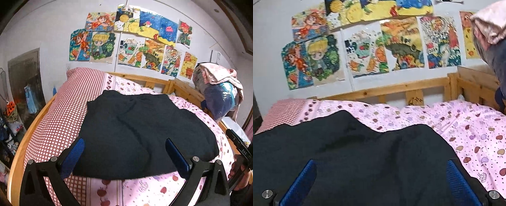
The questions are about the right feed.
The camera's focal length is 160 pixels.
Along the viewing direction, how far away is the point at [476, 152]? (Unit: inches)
11.8
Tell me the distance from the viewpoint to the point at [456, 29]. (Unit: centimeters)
97.2
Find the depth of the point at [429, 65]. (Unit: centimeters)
106.8
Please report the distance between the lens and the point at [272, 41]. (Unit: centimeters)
106.3
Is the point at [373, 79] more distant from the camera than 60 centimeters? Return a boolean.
true
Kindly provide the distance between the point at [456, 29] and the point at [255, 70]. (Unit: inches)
67.5
